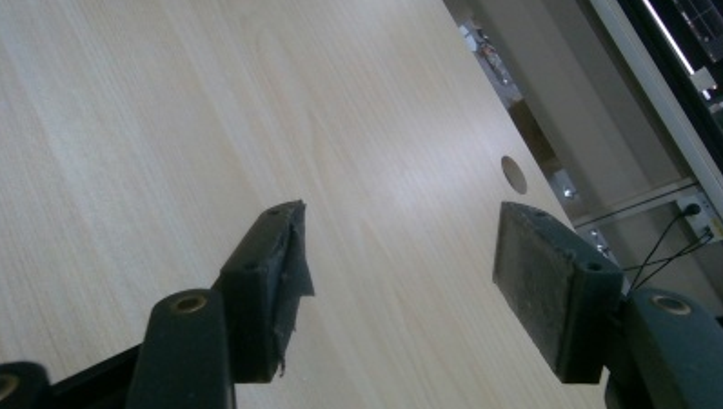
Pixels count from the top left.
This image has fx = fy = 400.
farther target (the spot at pixel (643, 71), the spot at pixel (215, 155)): the spot at pixel (643, 71)
the spot at pixel (316, 168) depth (from camera): 26.2 centimetres
Distance (the spot at pixel (213, 329), the spot at pixel (643, 71)): 104.2 centimetres
3D dist the spot at pixel (316, 168) to the spot at pixel (15, 146): 15.1 centimetres
the spot at pixel (182, 73) z distance from camera: 22.3 centimetres
est. distance the spot at pixel (329, 402) to the spot at pixel (182, 73): 19.7 centimetres
